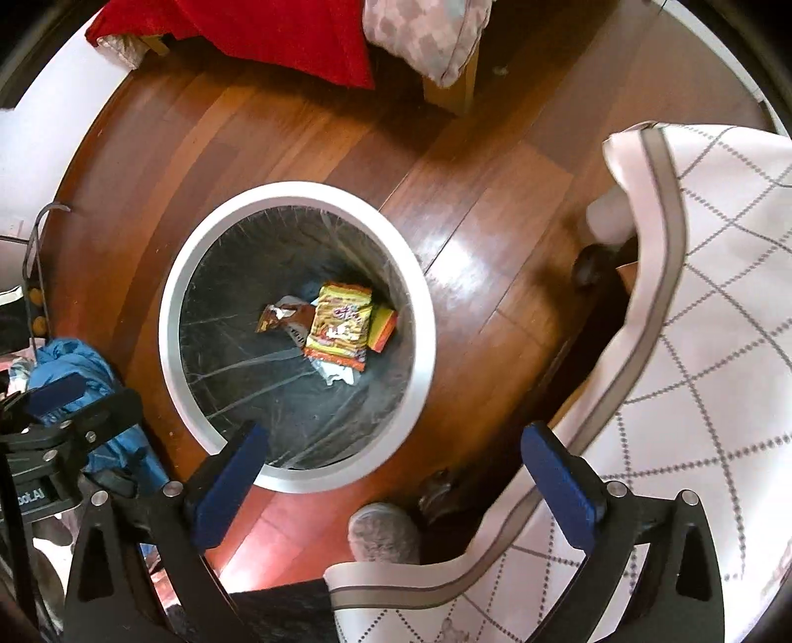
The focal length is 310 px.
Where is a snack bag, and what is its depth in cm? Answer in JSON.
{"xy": [339, 329], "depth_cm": 38.4}
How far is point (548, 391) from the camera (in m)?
0.394
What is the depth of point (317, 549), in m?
0.497
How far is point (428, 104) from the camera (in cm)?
45.7
